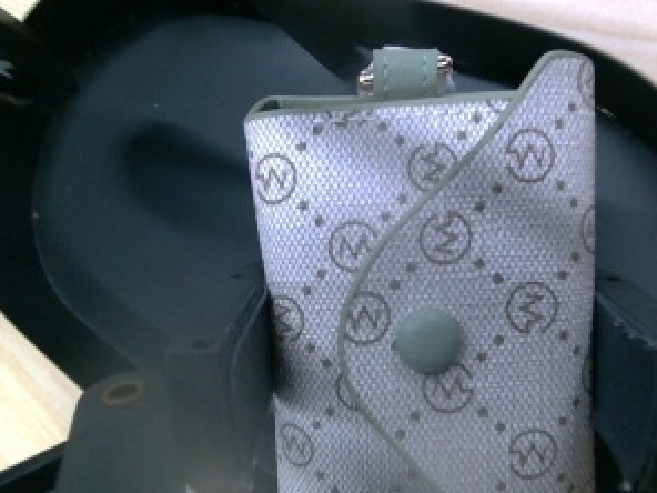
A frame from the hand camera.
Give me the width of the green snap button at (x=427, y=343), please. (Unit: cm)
roughly 1.0 centimeters
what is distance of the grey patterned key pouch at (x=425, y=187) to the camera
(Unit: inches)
roughly 3.0 inches
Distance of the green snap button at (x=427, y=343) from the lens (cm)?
roughly 7.8 centimeters
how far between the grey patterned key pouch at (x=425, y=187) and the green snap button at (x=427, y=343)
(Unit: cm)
roughly 2.5 centimeters
